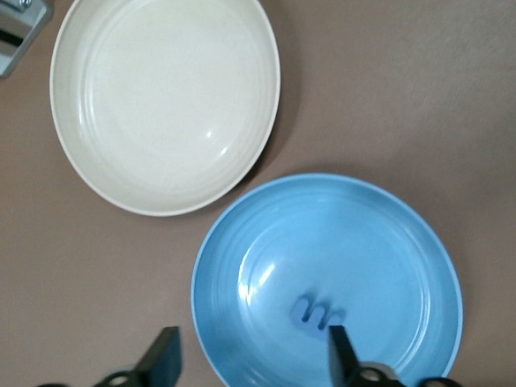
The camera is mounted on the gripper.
Q1. To avoid the cream plate located at 164,85, does the gripper go right or left?
A1. right

Q2. Which direction, right or left, gets the blue plate located at 313,251 over to the cream plate located at 164,85?
A2. left

Q3. The blue plate located at 313,251 stays where it is. Does the cream plate located at 164,85 need to move up or down in the image to get there?
A3. down

Q4. In the direction the gripper is pointing, would moving 0.3 m take the fingertips beyond the cream plate located at 164,85? Reply YES or NO.
A4. YES

